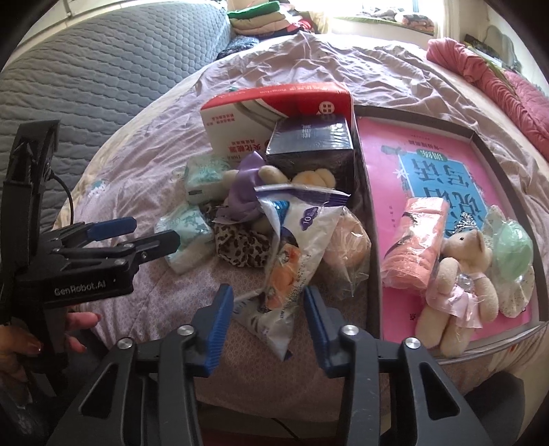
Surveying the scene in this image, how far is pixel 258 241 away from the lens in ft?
0.589

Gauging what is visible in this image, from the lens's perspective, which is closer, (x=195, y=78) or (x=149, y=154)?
(x=149, y=154)

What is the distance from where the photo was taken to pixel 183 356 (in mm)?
60

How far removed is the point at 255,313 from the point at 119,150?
495 mm

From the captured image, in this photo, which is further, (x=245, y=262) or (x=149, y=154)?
(x=149, y=154)

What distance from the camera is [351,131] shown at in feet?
0.683

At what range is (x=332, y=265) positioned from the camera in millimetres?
128

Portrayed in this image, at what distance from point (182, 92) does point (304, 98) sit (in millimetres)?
594

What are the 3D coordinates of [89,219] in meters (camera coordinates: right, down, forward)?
(-0.312, -0.026, 0.264)

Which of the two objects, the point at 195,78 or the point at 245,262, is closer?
the point at 245,262

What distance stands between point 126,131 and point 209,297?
0.581 m

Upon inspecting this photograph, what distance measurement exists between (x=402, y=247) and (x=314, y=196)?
2.99 inches

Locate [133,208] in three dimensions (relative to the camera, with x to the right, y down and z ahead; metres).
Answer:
(-0.192, -0.038, 0.252)

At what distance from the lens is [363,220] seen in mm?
180

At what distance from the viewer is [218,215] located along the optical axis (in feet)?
0.609

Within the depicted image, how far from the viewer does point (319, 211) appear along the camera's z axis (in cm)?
12.6

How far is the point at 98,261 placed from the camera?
0.090 meters
